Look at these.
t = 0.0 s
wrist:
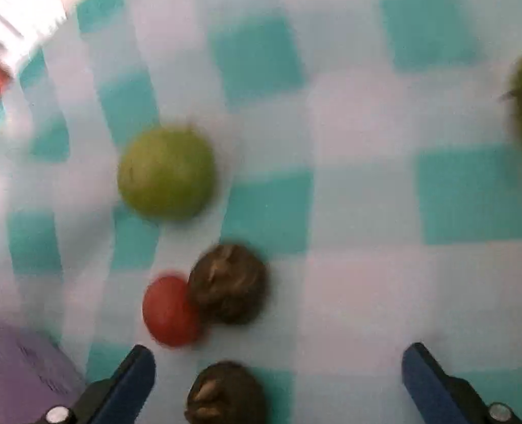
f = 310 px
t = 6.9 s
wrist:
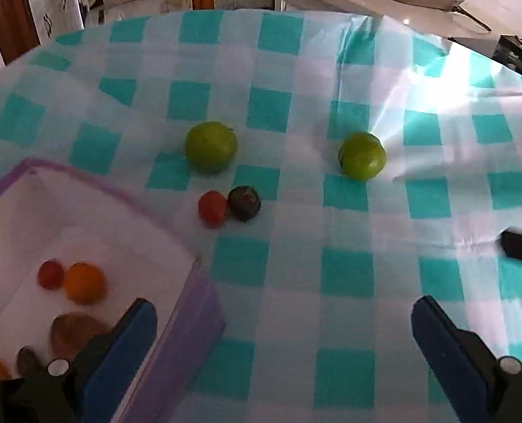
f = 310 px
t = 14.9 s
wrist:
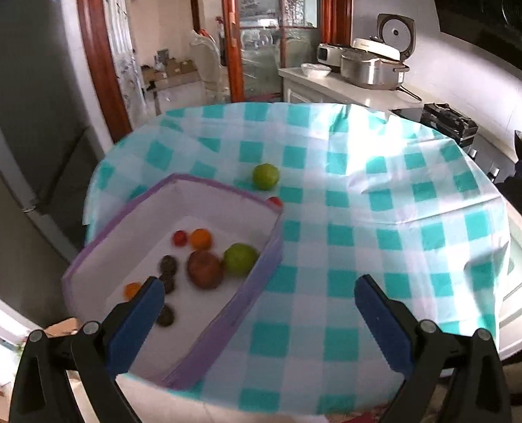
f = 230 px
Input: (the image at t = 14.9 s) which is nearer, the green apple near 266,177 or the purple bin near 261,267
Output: the purple bin
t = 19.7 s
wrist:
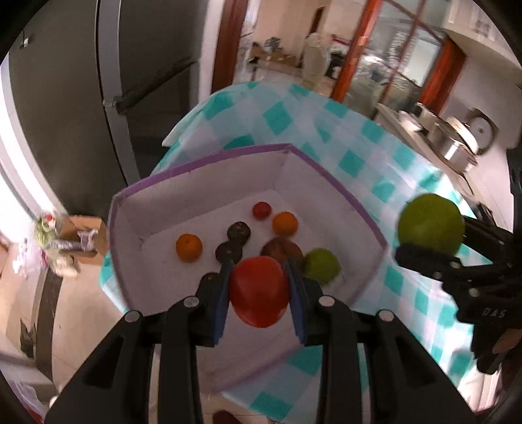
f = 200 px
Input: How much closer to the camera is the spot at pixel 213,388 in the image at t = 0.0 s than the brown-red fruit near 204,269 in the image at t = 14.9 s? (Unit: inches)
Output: 9.7in
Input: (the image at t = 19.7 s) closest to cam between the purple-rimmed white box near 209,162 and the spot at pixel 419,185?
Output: the purple-rimmed white box near 209,162
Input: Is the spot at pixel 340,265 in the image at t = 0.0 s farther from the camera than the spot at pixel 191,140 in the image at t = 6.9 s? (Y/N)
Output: N
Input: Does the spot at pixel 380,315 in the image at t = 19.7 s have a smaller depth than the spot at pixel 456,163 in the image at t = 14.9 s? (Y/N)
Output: Y
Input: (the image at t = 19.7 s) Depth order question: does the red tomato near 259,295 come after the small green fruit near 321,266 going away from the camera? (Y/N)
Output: N
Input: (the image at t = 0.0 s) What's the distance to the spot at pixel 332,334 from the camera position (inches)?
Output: 4.8in
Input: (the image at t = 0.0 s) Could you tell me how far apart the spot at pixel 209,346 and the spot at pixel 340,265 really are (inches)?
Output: 3.0in
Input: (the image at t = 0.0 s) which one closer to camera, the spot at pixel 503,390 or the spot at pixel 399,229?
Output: the spot at pixel 503,390
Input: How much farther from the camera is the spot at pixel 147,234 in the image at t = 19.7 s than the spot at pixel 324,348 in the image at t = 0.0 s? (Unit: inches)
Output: 6.7in
